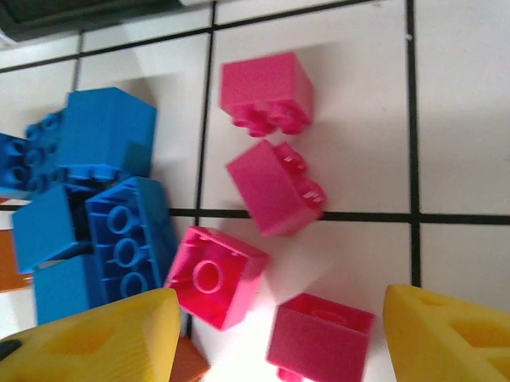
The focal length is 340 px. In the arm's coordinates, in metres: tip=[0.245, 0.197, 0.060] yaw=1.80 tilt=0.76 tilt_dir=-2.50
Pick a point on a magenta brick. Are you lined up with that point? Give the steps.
Magenta brick: pixel (320, 337)
Spot straight below the gripper: (322, 288)
Error right in the picture ≈ 0.006 m
Error up in the picture ≈ -0.013 m
Picture right, in the arm's axes = (cos(yaw), sin(yaw)) = (cos(1.80), sin(1.80)) = (-0.227, 0.974)
Picture up, in the arm's axes = (-sin(yaw), cos(yaw)) = (-0.974, -0.227)
Move = error right × picture right + error up × picture up = 0.006 × (-0.227, 0.974) + (-0.013) × (-0.974, -0.227) = (0.011, 0.009) m
Goal = tip + move = (0.245, 0.197) + (0.011, 0.009) = (0.256, 0.206) m
Length of the move = √(0.011² + 0.009²) = 0.014 m
Lined up (within 0.02 m)? 0.014 < 0.02, so yes
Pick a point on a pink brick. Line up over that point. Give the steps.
Pink brick: pixel (216, 270)
Spot straight below the gripper: (322, 288)
Error right in the picture ≈ -0.039 m
Error up in the picture ≈ 0.007 m
Picture right, in the arm's axes = (cos(yaw), sin(yaw)) = (cos(1.80), sin(1.80)) = (-0.227, 0.974)
Picture up, in the arm's axes = (-sin(yaw), cos(yaw)) = (-0.974, -0.227)
Move = error right × picture right + error up × picture up = -0.039 × (-0.227, 0.974) + 0.007 × (-0.974, -0.227) = (0.002, -0.040) m
Goal = tip + move = (0.245, 0.197) + (0.002, -0.040) = (0.247, 0.157) m
Length of the move = √(0.002² + (-0.040)²) = 0.040 m
Already lined up (within 0.02 m)? 0.040 ≥ 0.02, so no
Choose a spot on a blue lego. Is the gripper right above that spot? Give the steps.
Blue lego: pixel (129, 216)
Spot straight below the gripper: (322, 288)
Error right in the picture ≈ -0.083 m
Error up in the picture ≈ 0.032 m
Picture right, in the arm's axes = (cos(yaw), sin(yaw)) = (cos(1.80), sin(1.80)) = (-0.227, 0.974)
Picture up, in the arm's axes = (-sin(yaw), cos(yaw)) = (-0.974, -0.227)
Move = error right × picture right + error up × picture up = -0.083 × (-0.227, 0.974) + 0.032 × (-0.974, -0.227) = (-0.012, -0.088) m
Goal = tip + move = (0.245, 0.197) + (-0.012, -0.088) = (0.233, 0.109) m
Length of the move = √((-0.012)² + (-0.088)²) = 0.089 m
Lined up (within 0.02 m)? 0.089 ≥ 0.02, so no
